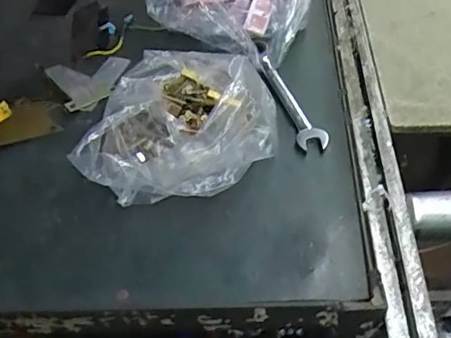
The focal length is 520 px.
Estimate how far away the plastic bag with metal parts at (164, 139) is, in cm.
52.5
